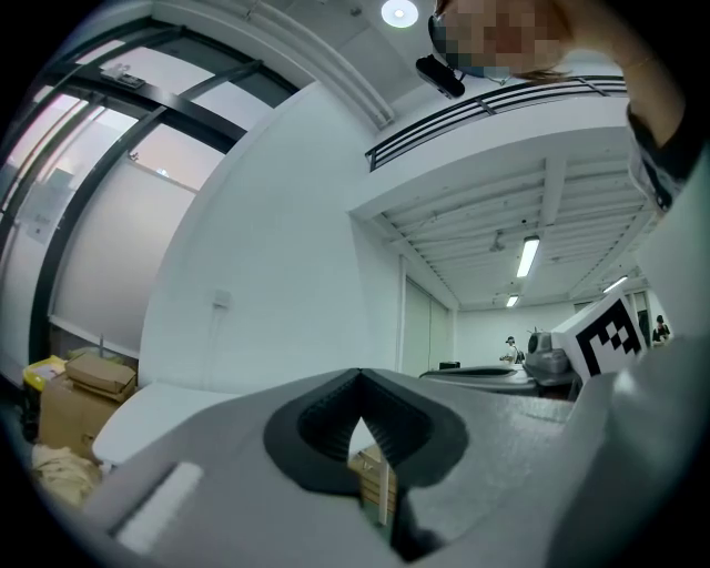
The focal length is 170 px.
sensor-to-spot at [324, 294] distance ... 1.3 m
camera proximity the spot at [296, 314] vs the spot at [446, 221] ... the spot at [296, 314]
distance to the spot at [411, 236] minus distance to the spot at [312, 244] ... 1.0 m
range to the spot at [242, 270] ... 0.9 m
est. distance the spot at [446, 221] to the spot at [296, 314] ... 1.9 m
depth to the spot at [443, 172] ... 1.1 m
